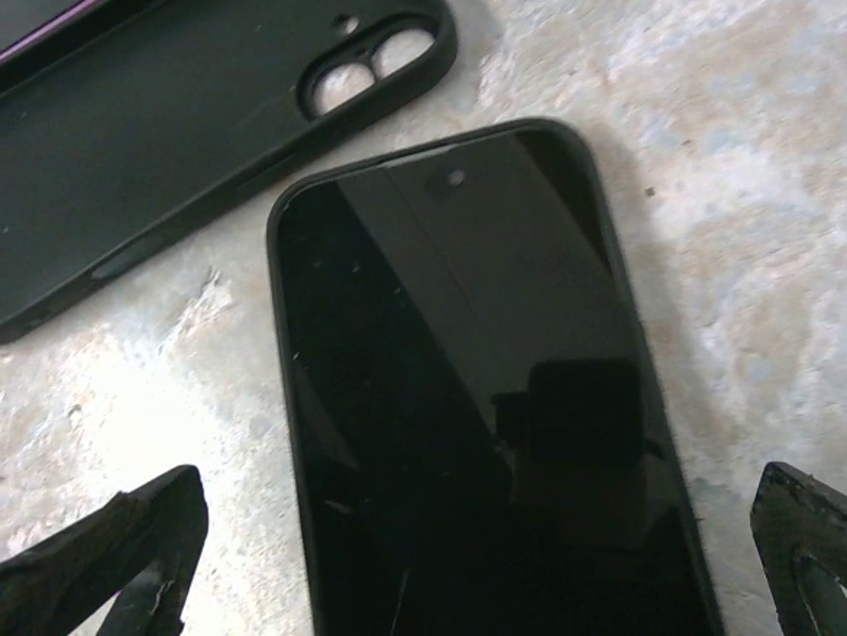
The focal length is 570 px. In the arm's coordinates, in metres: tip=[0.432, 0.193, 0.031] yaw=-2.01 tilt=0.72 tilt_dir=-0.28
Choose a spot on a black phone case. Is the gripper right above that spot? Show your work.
Black phone case: pixel (159, 110)
Where the gripper would land: (490, 489)
Gap right in the picture ≈ -0.088 m
Gap up in the picture ≈ 0.093 m
Picture right, in the arm's axes = (cos(yaw), sin(yaw)) = (cos(-2.01), sin(-2.01)) = (-0.425, -0.905)
Picture up, in the arm's axes = (-sin(yaw), cos(yaw)) = (0.905, -0.425)
Move = gap right × picture right + gap up × picture up = -0.088 × (-0.425, -0.905) + 0.093 × (0.905, -0.425) = (0.122, 0.040) m
Goal = tip + move = (0.432, 0.193) + (0.122, 0.040) = (0.554, 0.233) m
Distance to move = √(0.122² + 0.040²) = 0.128 m
Lined up (within 0.02 m)? 0.128 ≥ 0.02, so no
